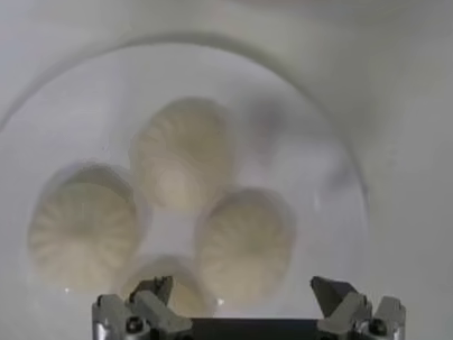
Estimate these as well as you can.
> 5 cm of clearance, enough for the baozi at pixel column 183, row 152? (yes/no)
no
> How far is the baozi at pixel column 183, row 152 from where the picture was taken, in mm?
296 mm
